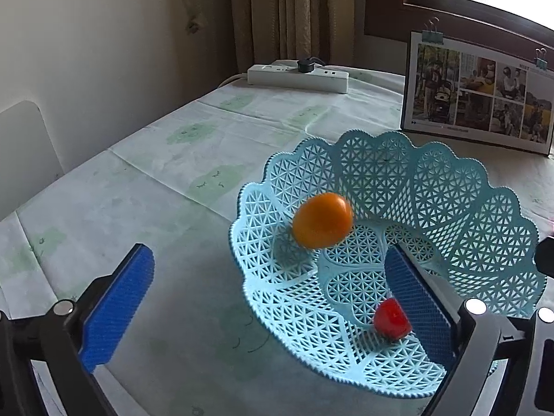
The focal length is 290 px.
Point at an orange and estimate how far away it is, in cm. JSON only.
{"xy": [323, 219], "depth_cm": 19.7}
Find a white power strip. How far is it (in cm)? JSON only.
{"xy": [334, 81], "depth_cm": 48.8}
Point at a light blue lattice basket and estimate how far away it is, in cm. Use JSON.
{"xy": [423, 198], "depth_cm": 23.2}
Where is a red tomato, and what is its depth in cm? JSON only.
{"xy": [391, 323], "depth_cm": 13.8}
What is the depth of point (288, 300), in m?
0.161
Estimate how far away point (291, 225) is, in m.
0.214
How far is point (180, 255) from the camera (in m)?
0.214
